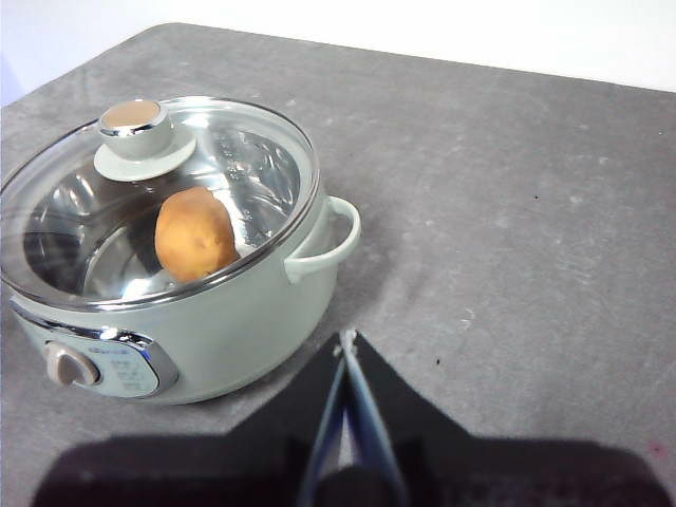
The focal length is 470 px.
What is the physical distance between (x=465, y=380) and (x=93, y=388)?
0.27m

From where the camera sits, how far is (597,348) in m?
0.39

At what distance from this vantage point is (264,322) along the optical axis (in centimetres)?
33.1

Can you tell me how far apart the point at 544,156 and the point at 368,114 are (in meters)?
0.24

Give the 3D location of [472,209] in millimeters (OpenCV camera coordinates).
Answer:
(136, -46, 512)

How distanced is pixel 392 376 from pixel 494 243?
0.40 meters

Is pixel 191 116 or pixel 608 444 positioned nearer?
pixel 608 444

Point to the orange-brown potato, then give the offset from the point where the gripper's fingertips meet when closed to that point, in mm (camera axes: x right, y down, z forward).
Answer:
[195,233], offset (-116, -40, 236)

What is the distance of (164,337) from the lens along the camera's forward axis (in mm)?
299

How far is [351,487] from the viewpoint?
0.10m

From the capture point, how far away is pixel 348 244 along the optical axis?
32.0 cm

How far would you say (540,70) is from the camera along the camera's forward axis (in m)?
0.71

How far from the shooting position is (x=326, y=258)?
315 mm

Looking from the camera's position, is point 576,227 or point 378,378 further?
point 576,227

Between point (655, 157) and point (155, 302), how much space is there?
1.822 ft

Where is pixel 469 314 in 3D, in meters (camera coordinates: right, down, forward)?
(0.108, 0.055, 0.419)

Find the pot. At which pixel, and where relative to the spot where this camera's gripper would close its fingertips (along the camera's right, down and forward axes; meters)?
[212,318], offset (-0.085, 0.016, 0.169)

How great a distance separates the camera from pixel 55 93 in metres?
0.78

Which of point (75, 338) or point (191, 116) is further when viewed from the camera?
point (191, 116)
